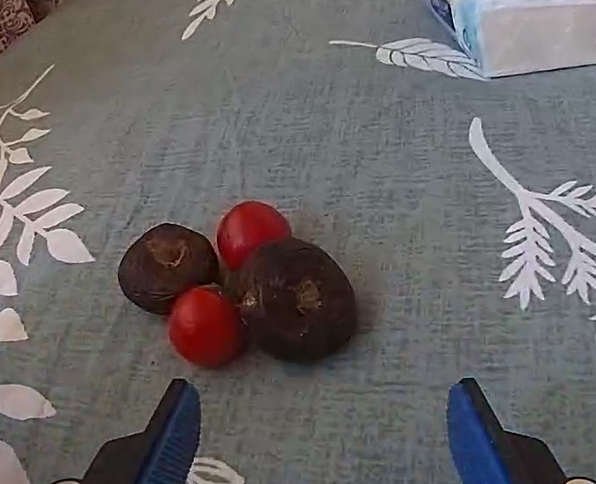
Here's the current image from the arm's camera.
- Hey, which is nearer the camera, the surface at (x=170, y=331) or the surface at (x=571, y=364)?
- the surface at (x=571, y=364)
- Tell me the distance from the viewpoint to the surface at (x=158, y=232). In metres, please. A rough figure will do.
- ~0.21 m
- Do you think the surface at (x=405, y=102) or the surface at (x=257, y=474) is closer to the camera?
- the surface at (x=257, y=474)
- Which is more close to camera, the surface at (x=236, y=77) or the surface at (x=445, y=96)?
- the surface at (x=445, y=96)
